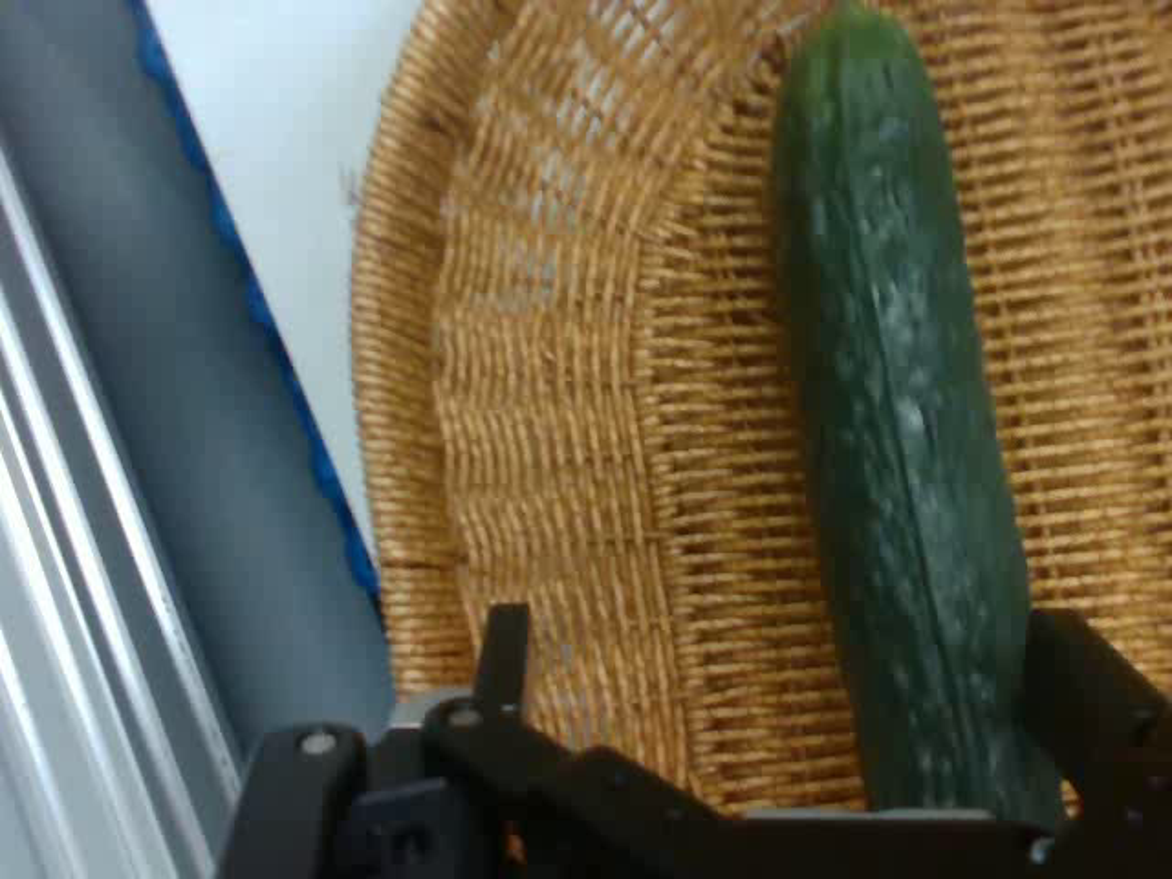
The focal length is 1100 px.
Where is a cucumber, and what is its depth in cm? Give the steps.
Position in the image: (898, 422)
Edge pixels: (808, 439), (994, 408)
Size in the image = sqrt((994 - 808)**2 + (439 - 408)**2) = 189 px
True size ~ 3.9 cm
Depth = focal length * true size / size in the image = 1100 * 3.9 / 189 = 22.7 cm
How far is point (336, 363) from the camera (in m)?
0.33
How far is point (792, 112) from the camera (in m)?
0.26
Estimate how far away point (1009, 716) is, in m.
0.21
